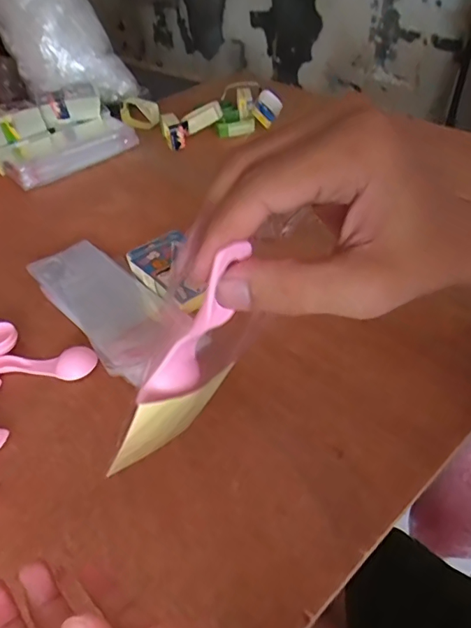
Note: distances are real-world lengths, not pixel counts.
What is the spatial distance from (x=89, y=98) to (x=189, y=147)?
0.19 metres

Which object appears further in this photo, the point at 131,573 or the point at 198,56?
the point at 198,56

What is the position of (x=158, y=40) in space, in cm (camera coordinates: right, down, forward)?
(-36.0, -127.6, 230.2)

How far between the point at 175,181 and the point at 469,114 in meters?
0.80

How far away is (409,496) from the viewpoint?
334 mm

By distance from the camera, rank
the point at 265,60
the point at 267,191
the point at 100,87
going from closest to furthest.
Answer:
the point at 267,191, the point at 100,87, the point at 265,60

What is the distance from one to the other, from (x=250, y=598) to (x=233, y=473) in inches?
3.37

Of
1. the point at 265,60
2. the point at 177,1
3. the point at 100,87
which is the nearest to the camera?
the point at 100,87

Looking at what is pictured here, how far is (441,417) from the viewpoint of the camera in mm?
396

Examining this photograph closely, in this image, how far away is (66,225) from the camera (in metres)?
0.67

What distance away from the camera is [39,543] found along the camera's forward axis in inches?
13.25

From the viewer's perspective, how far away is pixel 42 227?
0.67 meters

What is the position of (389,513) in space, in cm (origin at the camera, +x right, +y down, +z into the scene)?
(10.3, 13.3, 32.9)

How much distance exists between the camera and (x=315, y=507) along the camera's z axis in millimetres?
341

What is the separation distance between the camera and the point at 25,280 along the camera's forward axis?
1.861 ft

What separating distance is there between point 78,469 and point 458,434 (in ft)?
0.96

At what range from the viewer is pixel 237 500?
1.147 feet

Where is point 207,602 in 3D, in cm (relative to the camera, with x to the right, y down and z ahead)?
(-1.7, 17.6, 30.1)

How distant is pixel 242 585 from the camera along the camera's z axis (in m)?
0.31

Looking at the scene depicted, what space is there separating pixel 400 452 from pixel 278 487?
3.65 inches

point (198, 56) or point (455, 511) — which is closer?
point (455, 511)

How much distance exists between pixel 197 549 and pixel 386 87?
4.476 feet

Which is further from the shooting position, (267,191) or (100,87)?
(100,87)
